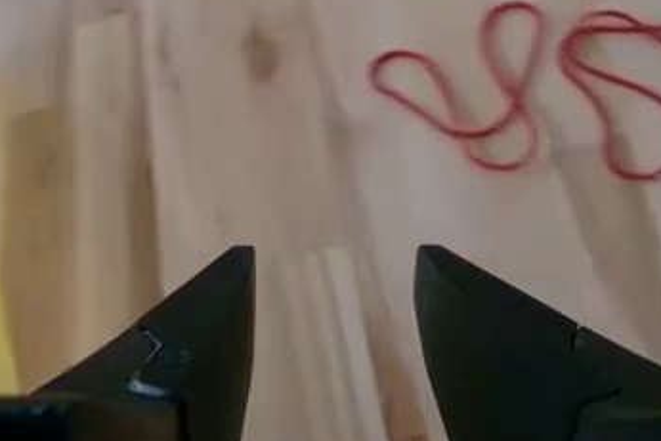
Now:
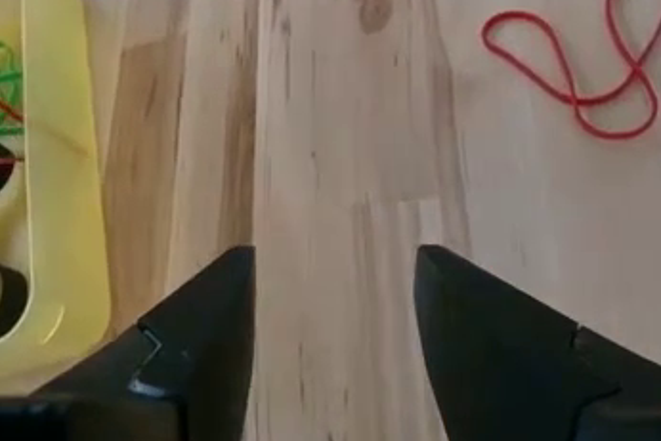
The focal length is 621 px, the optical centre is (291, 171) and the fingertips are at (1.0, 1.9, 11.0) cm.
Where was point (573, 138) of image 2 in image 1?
[465, 173]
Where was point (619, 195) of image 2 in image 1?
[515, 225]
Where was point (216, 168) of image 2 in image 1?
[119, 241]
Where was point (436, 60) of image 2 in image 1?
[328, 106]
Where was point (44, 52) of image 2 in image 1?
out of view
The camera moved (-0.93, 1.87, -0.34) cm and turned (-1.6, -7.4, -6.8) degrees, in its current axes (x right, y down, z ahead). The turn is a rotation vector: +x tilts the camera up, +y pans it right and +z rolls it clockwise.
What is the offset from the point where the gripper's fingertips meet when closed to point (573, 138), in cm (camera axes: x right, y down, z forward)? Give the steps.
Match in image 1: (465, 173)
Lens distortion: small
With the camera's turn undone = (465, 173) rotated by (1.6, 7.4, 6.8) degrees = (555, 182)
Parallax in y = 182 − 138 = 44 px
Pixels from centre = 182 − 171 = 11 px
Depth = (focal length × move down − pixels from centre × move ahead) / parallax = (621 × 1.87 − 11 × (-0.34)) / 44 = (1161.27 − (-3.74)) / 44 = 1165.01 / 44 = 26.5 cm
Right of the camera = (x − centre x) × depth / focal length = (573 − 291) × 26.5 / 621 = 12.0 cm
Down from the camera = (y − centre y) × depth / focal length = (138 − 171) × 26.5 / 621 = -1.4 cm
Offset = (right, down, depth) − fingertips = (12.0, -1.4, 26.5) − (1.0, 1.9, 11.0) = (11.0, -3.3, 15.5) cm
Is that point where the fingertips would close? no
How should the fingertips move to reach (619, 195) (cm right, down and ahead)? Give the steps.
Match in image 1: (515, 225)
Lens distortion: small
With the camera's turn undone = (515, 225) rotated by (1.6, 7.4, 6.8) degrees = (602, 243)
Parallax in y = 243 − 195 = 48 px
Pixels from centre = 243 − 171 = 72 px
Depth = (focal length × move down − pixels from centre × move ahead) / parallax = (621 × 1.87 − 72 × (-0.34)) / 48 = (1161.27 − (-24.48)) / 48 = 1185.75 / 48 = 24.7 cm
Right of the camera = (x − centre x) × depth / focal length = (619 − 291) × 24.7 / 621 = 13.0 cm
Down from the camera = (y − centre y) × depth / focal length = (195 − 171) × 24.7 / 621 = 1.0 cm
Offset = (right, down, depth) − fingertips = (13.0, 1.0, 24.7) − (1.0, 1.9, 11.0) = (12.0, -0.9, 13.7) cm
Is that point where the fingertips would close? no
